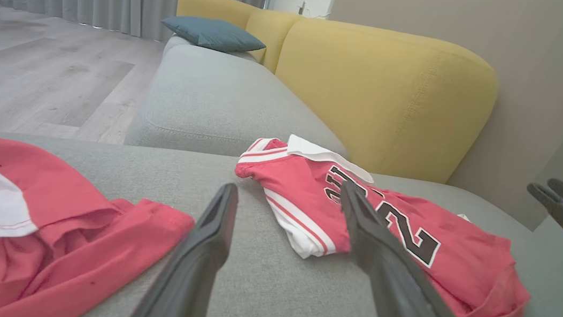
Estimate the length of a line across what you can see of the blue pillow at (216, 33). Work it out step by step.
True span ≈ 66.1 cm
Edges: (161, 20), (264, 46)
Apparent span = √((264 - 161)² + (46 - 20)²) = 106 px
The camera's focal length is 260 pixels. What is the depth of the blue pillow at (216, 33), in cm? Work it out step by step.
Depth = focal length · true span / apparent span = 260 · 66.1 / 106 = 162.1 cm
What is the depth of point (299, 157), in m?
0.35
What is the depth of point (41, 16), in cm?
260.7
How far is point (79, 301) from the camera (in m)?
0.16
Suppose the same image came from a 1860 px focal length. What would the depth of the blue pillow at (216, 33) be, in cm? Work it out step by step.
Depth = focal length · true span / apparent span = 1860 · 66.1 / 106 = 1159.9 cm
